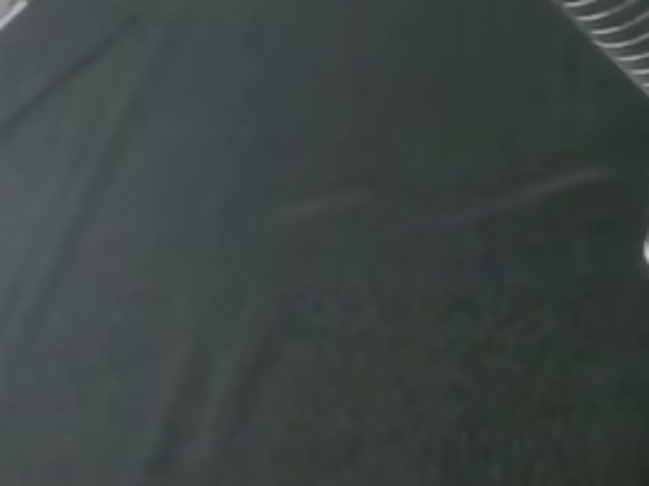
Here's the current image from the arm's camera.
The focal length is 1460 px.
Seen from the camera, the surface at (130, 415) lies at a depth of 0.353 metres.
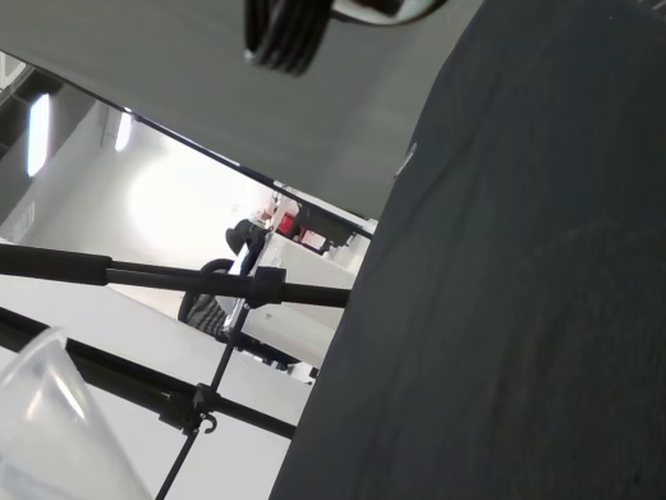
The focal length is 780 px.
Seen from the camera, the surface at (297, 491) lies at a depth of 0.521 metres.
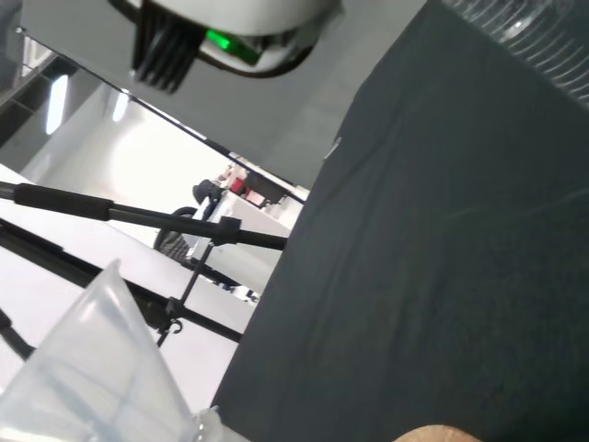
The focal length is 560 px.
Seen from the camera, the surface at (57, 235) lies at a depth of 2.402 metres.
